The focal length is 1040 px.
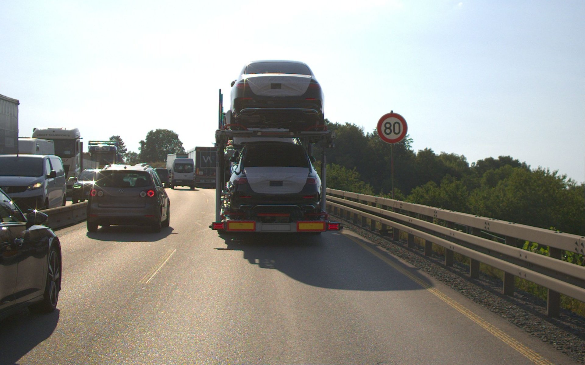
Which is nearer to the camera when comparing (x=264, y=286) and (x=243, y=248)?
(x=264, y=286)

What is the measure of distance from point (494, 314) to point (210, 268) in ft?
19.0

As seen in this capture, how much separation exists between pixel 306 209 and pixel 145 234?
16.4ft

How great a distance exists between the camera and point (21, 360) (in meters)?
8.16

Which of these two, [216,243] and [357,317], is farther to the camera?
[216,243]

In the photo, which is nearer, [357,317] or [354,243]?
[357,317]

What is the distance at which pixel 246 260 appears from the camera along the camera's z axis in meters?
17.3

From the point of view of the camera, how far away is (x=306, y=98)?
19970 millimetres

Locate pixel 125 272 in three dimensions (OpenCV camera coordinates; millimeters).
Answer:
(-2378, 1346, 15035)

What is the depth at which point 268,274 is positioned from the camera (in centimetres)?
1510

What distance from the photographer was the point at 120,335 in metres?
9.50

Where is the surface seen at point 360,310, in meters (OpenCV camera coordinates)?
(0.77, 1.44, 11.44)

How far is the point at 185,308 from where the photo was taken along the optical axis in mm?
11429

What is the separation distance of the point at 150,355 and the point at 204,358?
1.47 feet

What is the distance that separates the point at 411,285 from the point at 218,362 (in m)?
6.17

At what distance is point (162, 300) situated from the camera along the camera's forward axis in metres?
12.0

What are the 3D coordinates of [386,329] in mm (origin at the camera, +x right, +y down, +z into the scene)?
(927, 1453, 10092)

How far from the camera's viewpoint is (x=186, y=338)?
30.5ft

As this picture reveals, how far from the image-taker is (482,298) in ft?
41.8

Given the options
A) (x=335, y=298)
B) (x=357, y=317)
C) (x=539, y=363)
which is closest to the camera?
(x=539, y=363)

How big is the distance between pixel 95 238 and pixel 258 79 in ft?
17.2

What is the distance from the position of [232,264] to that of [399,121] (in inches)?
375

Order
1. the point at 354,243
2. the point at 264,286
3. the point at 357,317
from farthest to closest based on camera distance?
the point at 354,243 > the point at 264,286 > the point at 357,317
